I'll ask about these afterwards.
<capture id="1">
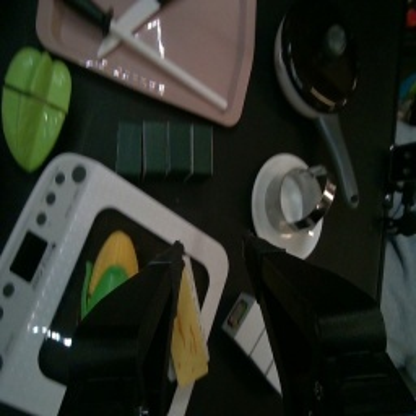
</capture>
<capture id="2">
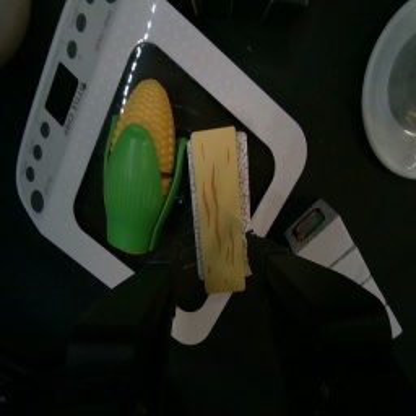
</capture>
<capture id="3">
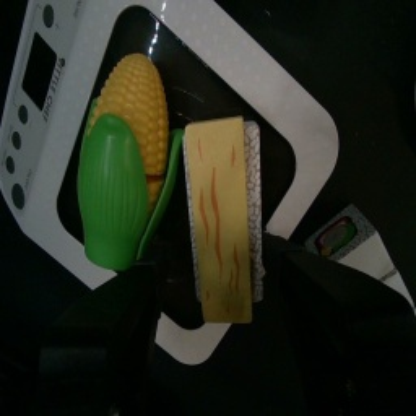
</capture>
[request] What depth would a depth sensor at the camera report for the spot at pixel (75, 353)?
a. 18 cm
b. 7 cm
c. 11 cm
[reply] b.
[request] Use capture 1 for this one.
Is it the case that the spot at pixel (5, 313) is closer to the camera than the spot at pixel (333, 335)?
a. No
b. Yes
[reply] a.
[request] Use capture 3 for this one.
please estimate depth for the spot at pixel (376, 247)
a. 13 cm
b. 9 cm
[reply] a.
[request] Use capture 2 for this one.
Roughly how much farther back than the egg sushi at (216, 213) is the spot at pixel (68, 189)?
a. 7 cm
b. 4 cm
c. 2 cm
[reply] b.
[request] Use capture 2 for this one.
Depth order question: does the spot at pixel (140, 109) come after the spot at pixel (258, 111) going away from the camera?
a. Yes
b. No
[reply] b.
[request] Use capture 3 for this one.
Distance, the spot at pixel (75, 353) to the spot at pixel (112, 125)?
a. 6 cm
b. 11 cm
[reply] a.
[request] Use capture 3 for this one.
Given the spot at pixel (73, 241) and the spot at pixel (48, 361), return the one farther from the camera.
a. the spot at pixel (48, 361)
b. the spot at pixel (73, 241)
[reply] b.
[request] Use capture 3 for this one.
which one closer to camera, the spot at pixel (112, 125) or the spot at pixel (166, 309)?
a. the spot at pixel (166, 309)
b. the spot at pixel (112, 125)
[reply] b.
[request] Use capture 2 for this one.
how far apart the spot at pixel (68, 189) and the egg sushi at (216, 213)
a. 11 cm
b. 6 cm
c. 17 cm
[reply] a.
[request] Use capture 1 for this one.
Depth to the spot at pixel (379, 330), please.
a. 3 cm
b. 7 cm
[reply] b.
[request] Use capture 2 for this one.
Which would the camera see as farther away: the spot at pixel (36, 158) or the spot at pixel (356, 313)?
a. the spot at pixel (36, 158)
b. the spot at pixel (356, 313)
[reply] a.
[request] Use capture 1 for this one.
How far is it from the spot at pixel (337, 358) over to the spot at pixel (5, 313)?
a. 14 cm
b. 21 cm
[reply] b.
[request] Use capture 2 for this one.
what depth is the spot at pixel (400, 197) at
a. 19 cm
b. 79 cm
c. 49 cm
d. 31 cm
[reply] a.
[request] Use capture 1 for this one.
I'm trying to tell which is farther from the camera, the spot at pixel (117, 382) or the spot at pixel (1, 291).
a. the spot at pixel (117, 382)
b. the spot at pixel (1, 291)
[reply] b.
